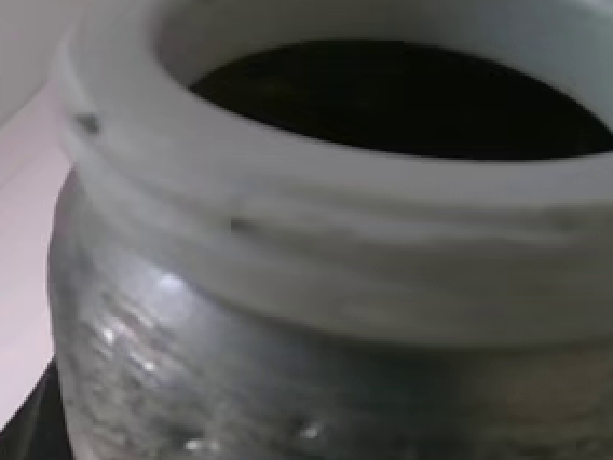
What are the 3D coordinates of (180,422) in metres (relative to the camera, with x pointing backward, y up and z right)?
(-0.053, -0.012, -0.008)

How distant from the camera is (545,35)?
0.07m

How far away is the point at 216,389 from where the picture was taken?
0.05 meters

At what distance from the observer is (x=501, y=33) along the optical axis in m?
0.07

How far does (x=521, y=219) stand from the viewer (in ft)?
0.17

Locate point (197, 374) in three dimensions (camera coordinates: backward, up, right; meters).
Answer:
(-0.053, -0.009, -0.007)

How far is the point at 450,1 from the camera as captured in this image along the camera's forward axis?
0.210 ft

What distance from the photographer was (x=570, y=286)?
55 mm

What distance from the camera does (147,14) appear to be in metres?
0.06

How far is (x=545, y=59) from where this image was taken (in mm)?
66

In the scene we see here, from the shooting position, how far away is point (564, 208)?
0.175 feet
